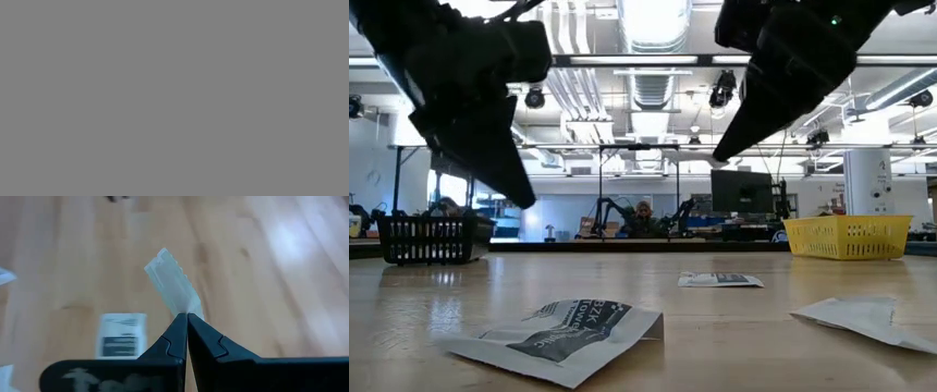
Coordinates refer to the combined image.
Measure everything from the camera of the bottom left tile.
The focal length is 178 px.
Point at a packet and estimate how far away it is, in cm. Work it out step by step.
Pixel: (121, 335)
Opposite edges: (97, 336), (146, 336)
Size in pixels = 146 − 97 = 49 px
Actual size ≈ 5.3 cm
Distance from the camera = focal length × actual size / size in pixels = 178 × 5.3 / 49 = 19.3 cm
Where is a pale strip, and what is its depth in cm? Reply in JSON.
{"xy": [170, 284], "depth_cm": 11.2}
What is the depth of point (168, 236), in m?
0.26
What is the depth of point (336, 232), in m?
0.31
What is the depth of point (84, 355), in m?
0.18
